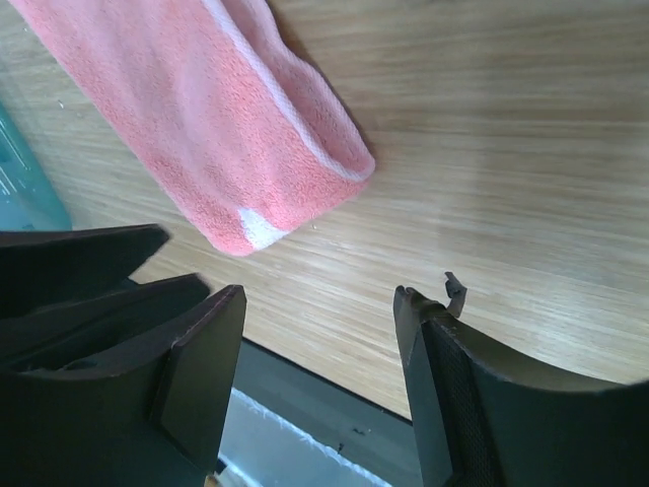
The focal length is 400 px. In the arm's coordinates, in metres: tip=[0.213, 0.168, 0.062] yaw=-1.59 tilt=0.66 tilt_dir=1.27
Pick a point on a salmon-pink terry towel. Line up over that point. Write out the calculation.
Salmon-pink terry towel: pixel (237, 127)
Spot straight below the gripper: (385, 226)
Gap right in the image ≈ -0.065 m
Gap up in the image ≈ 0.038 m
Image right, in the arm's axes = (cos(yaw), sin(yaw)) = (cos(-1.59), sin(-1.59)) = (-0.019, -1.000)
Image up, in the arm's axes = (-sin(yaw), cos(yaw)) = (1.000, -0.019)
Move = gap right × image right + gap up × image up = -0.065 × (-0.019, -1.000) + 0.038 × (1.000, -0.019) = (0.039, 0.064) m
New position = tip + move = (0.213, 0.168) + (0.039, 0.064) = (0.252, 0.232) m
Length of the move = √(0.039² + 0.064²) = 0.075 m
Already lined up (within 0.02 m)? 0.075 ≥ 0.02, so no
